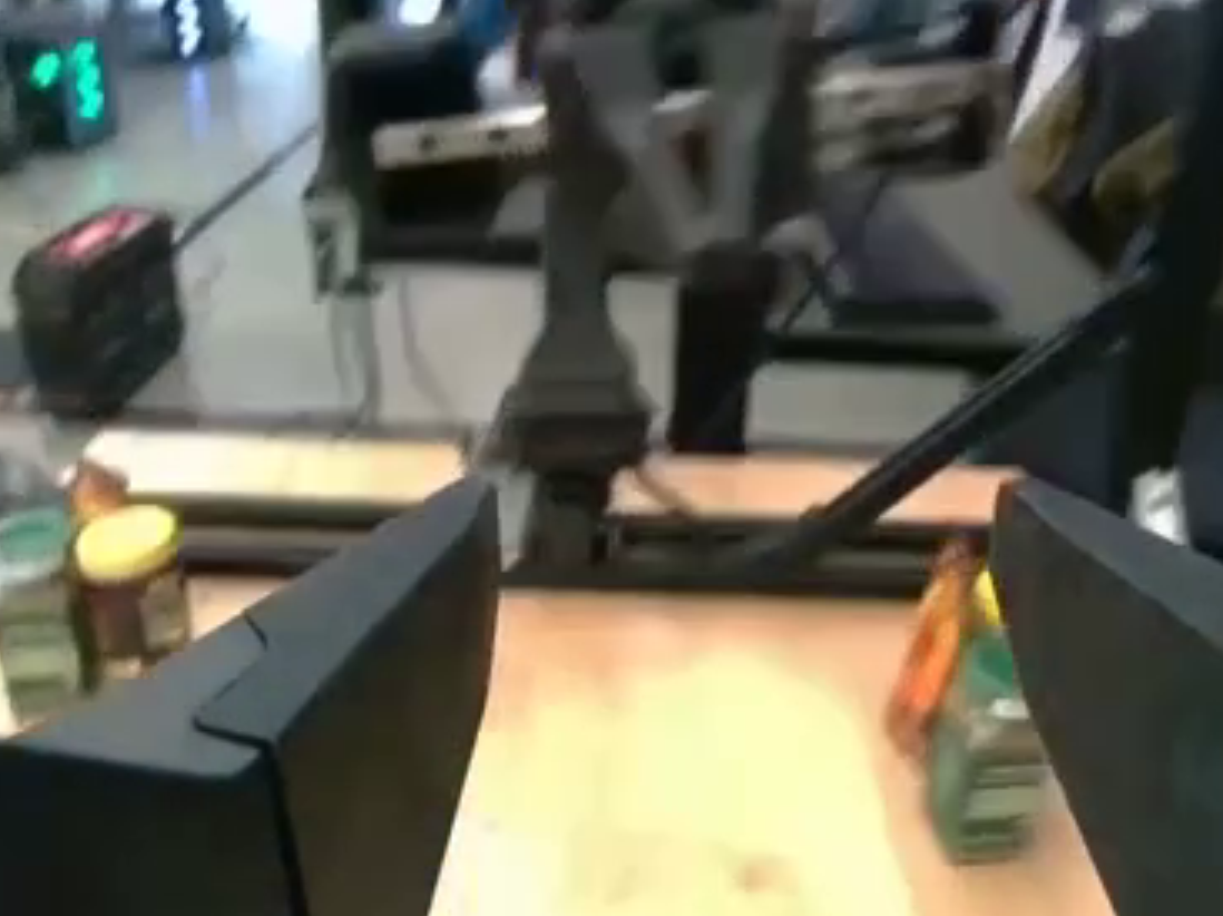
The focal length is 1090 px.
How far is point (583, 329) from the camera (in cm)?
65.4
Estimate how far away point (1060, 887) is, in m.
0.522
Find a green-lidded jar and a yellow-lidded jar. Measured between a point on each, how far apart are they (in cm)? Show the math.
Green-lidded jar: pixel (25, 546), depth ≈ 55.9 cm
Yellow-lidded jar: pixel (128, 563), depth ≈ 56.2 cm
Gap in the image plane ≈ 5.4 cm
Depth gap = 56.2 - 55.9 = 0.3 cm
Straight-line distance = √(gap in the image plane² + depth gap²) = √(5.4² + 0.3²) = 5.4 cm
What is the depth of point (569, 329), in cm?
65.3
